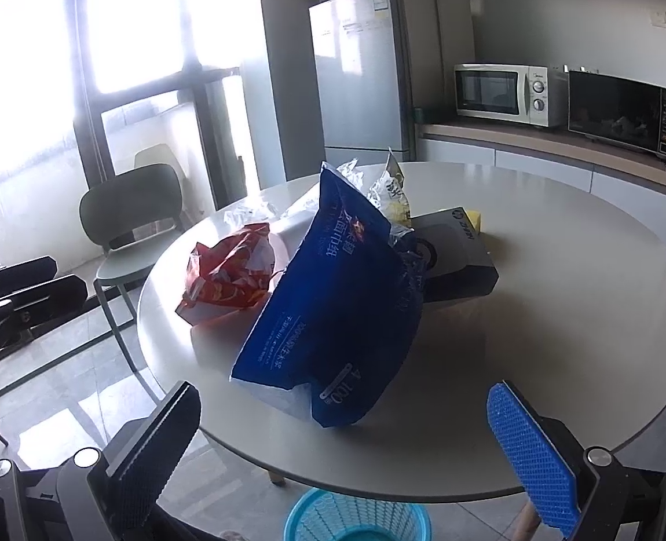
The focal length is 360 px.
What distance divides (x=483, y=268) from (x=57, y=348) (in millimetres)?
2217

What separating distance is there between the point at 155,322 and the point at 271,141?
1797mm

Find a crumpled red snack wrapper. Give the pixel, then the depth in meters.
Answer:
(231, 273), 0.302 meters

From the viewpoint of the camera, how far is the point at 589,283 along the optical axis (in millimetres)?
309

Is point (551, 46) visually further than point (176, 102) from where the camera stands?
No

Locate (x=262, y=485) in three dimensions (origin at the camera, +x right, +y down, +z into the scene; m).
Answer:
(-0.203, 0.591, 0.854)

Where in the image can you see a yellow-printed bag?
(394, 192)

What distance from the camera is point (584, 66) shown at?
1.039 meters

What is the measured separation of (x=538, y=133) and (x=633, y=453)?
44.70 inches

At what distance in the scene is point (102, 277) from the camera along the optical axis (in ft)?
3.869

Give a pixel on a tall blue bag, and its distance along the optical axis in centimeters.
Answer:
(341, 296), 19.4 centimeters

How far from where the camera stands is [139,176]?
4.699ft

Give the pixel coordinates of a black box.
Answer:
(454,250)

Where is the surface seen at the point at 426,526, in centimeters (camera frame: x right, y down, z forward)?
(16.5, 46.1, 51.1)

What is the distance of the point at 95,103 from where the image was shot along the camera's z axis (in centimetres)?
147.9

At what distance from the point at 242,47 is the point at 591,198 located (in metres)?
1.910

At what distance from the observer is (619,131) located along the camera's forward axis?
2.734 feet

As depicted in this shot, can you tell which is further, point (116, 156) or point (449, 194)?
point (116, 156)

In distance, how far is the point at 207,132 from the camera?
2.028 metres

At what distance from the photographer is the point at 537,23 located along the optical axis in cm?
110.4

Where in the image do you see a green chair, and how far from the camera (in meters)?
[133, 215], 1.449 meters

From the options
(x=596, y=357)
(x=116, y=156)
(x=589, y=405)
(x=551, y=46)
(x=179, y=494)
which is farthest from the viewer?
(x=116, y=156)

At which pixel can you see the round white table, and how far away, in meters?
(579, 291), 0.299 meters
